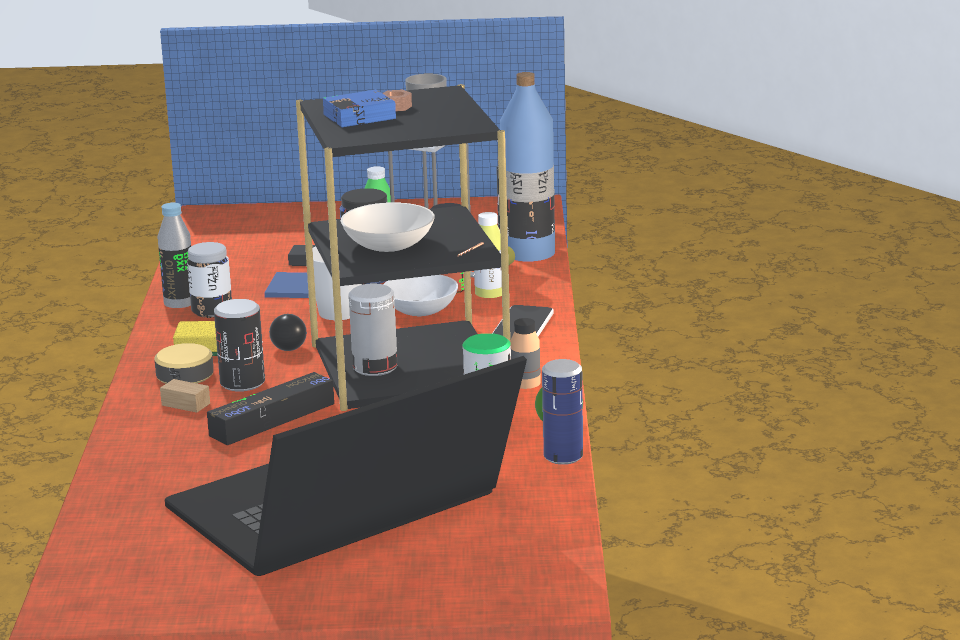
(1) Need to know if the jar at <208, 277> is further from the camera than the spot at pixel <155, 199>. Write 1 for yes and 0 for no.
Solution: 0
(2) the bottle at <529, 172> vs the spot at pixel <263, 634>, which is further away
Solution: The bottle at <529, 172>
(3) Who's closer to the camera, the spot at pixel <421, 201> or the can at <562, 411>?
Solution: The can at <562, 411>
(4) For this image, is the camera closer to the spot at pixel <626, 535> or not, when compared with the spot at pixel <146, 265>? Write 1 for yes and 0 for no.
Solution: 1
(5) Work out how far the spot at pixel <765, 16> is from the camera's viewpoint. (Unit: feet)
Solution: 21.0 ft
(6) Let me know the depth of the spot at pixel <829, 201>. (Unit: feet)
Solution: 19.7 ft
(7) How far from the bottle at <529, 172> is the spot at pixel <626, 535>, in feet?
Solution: 3.5 ft
